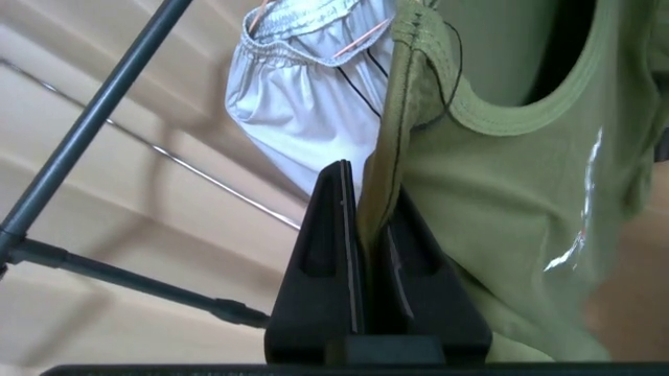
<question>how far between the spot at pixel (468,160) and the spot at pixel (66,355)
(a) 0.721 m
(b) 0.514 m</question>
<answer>a</answer>
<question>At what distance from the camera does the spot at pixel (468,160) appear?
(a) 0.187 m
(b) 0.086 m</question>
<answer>a</answer>
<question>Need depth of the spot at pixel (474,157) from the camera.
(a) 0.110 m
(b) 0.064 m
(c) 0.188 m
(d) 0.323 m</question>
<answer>c</answer>
